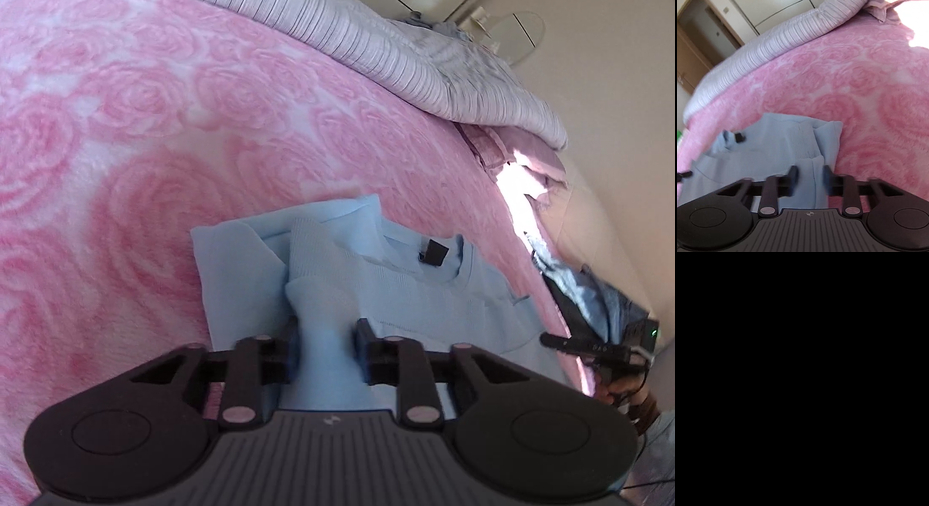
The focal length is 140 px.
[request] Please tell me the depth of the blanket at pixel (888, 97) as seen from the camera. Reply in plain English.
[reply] The camera depth at the blanket at pixel (888, 97) is 20.6 cm.
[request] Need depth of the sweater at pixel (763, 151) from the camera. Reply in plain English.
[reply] Measured from the camera, the sweater at pixel (763, 151) is 23.5 cm away.
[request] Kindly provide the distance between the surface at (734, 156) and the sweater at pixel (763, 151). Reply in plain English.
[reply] Measured point to point, the surface at (734, 156) and the sweater at pixel (763, 151) are 8.2 cm apart.
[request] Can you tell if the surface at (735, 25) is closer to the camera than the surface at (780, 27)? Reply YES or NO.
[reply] NO
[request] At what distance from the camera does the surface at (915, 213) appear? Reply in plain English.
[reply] From the viewpoint of this photo, the surface at (915, 213) is 4.2 cm away.
